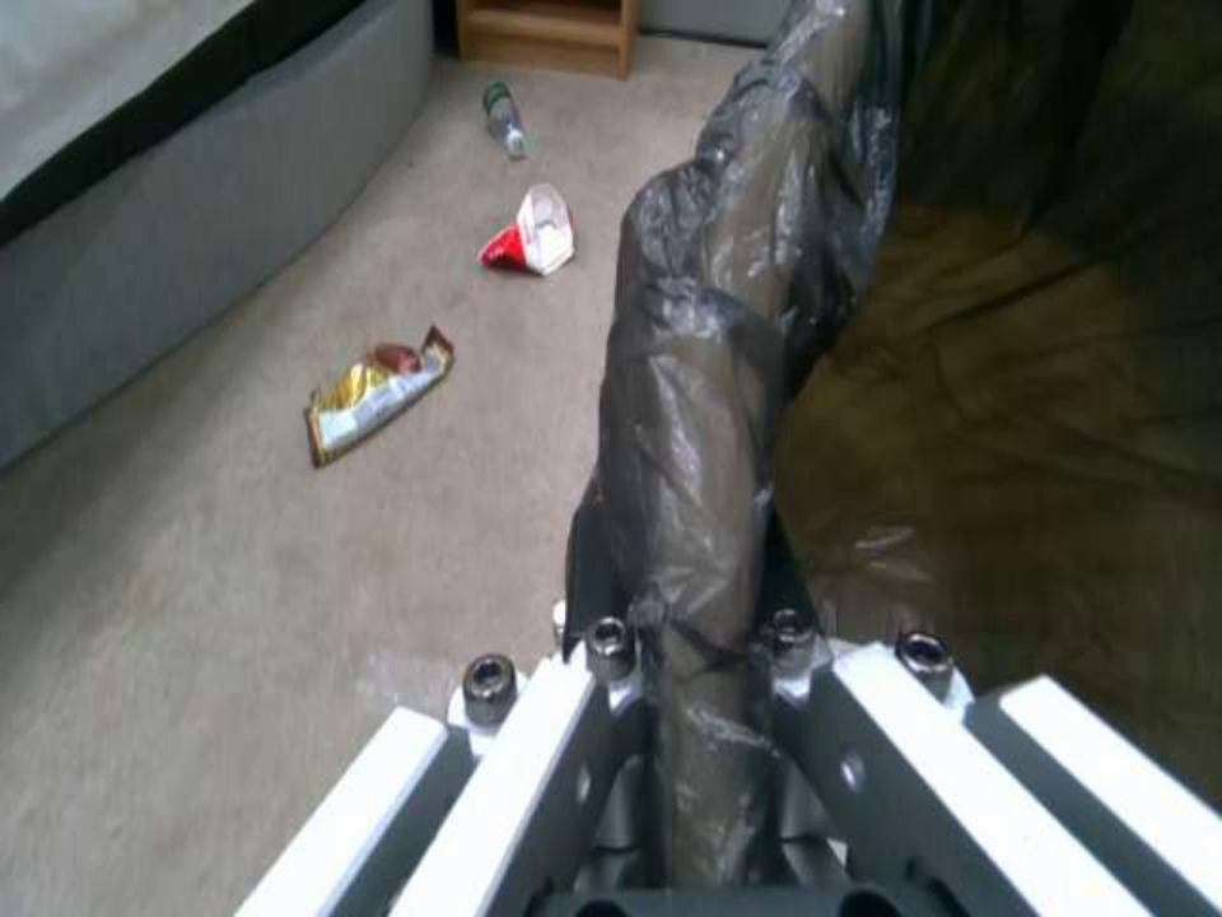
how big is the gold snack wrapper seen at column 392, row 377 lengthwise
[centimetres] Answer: around 17.9 centimetres
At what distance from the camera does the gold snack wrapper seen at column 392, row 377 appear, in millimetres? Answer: around 703 millimetres
